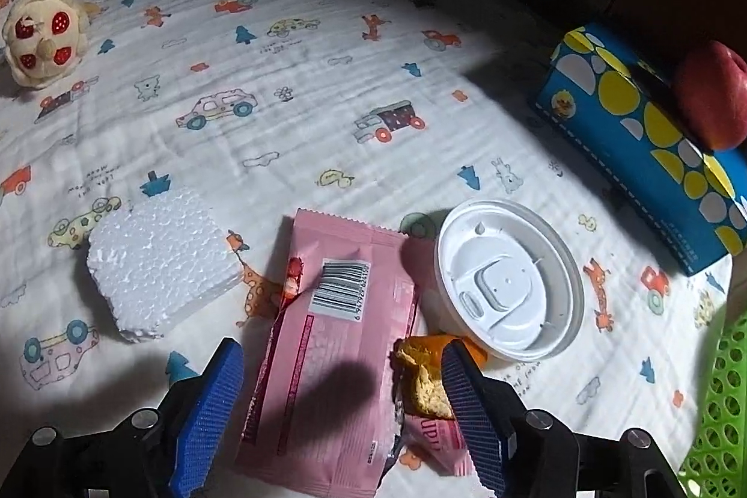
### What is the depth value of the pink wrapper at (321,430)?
The camera sees the pink wrapper at (321,430) at a depth of 5.1 in.

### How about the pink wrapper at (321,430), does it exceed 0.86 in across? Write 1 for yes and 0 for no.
1

